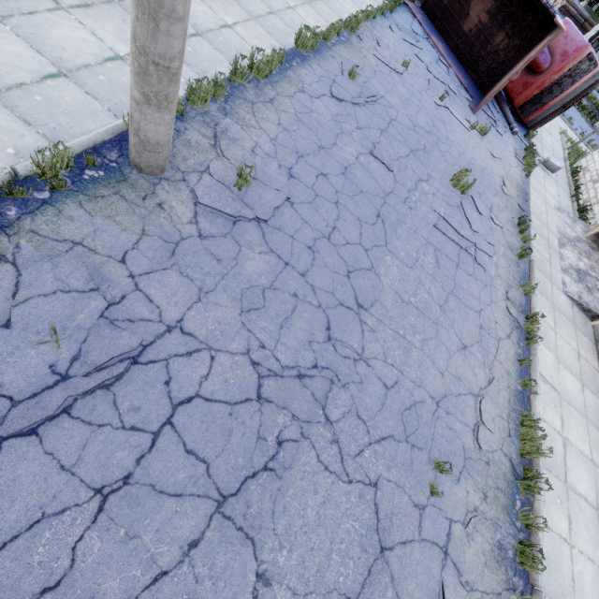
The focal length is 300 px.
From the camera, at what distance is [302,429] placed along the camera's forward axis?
12.5ft

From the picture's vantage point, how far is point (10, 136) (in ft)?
11.5

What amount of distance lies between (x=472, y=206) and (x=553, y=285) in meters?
3.70

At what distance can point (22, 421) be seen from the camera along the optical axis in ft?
8.64

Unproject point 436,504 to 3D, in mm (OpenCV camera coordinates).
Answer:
(1980, 2953, 4324)

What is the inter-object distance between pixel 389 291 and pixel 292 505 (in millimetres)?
3770

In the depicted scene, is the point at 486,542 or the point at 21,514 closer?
the point at 21,514

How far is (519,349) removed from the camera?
6.97m

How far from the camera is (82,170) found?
3764 mm

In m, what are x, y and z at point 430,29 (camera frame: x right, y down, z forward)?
(5.95, -12.21, 13.55)

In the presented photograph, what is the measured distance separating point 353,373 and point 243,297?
199 cm

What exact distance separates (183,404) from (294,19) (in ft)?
32.5

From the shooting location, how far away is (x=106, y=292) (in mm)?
3361

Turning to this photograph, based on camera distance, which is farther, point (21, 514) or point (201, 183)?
point (201, 183)

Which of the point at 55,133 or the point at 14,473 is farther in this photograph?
the point at 55,133

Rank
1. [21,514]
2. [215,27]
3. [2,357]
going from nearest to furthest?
[21,514] → [2,357] → [215,27]

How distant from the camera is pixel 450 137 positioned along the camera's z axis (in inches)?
394

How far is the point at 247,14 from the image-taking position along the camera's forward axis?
22.9ft

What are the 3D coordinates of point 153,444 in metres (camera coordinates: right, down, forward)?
(-1.48, 1.46, 3.03)

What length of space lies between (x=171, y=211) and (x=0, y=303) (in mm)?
2094

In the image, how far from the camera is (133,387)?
3.14 m

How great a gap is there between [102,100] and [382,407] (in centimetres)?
606

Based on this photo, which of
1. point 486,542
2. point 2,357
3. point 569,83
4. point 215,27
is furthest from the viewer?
point 569,83
